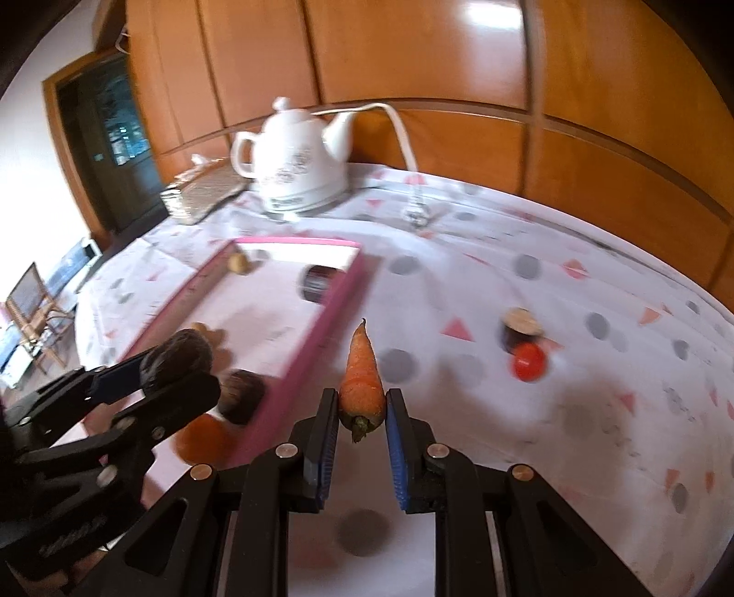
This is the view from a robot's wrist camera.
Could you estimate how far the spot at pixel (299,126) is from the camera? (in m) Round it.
0.35 m

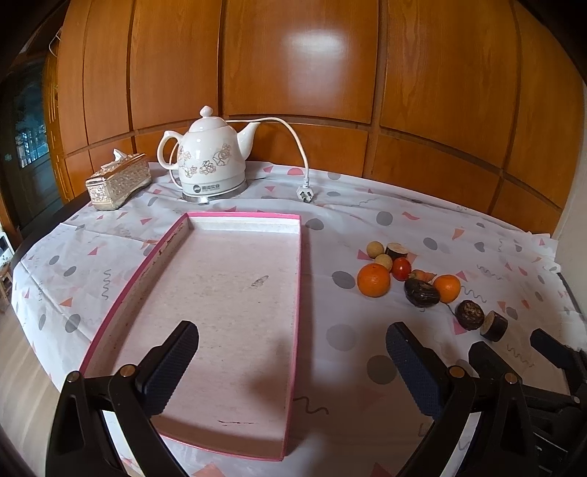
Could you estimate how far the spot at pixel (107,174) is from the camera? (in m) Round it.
0.38 m

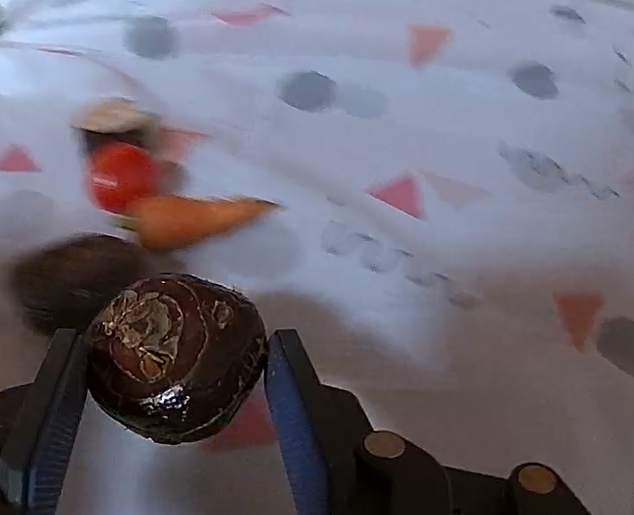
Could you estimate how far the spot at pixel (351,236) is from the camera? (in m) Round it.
0.21 m

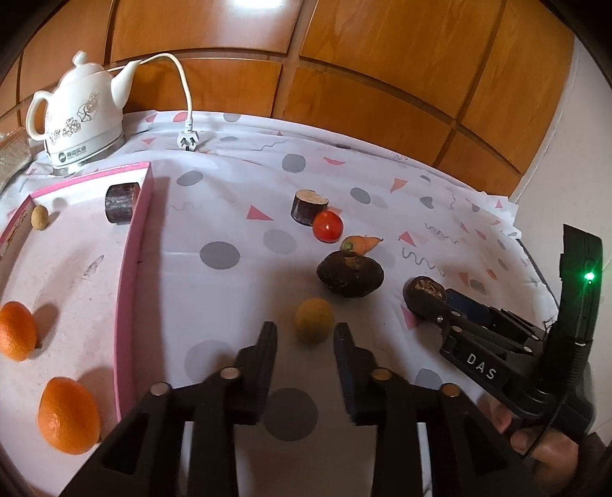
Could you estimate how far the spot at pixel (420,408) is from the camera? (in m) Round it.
0.06 m

